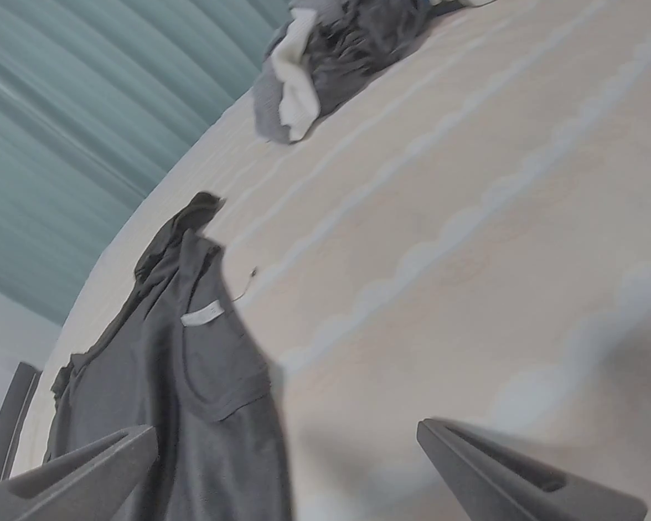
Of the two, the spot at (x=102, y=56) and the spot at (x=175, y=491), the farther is the spot at (x=102, y=56).
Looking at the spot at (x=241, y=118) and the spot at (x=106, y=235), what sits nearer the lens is the spot at (x=241, y=118).
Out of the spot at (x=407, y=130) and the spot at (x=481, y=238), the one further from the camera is the spot at (x=407, y=130).
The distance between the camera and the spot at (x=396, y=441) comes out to 9.6 centimeters.
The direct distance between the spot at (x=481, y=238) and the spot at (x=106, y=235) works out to 213.3 centimeters.
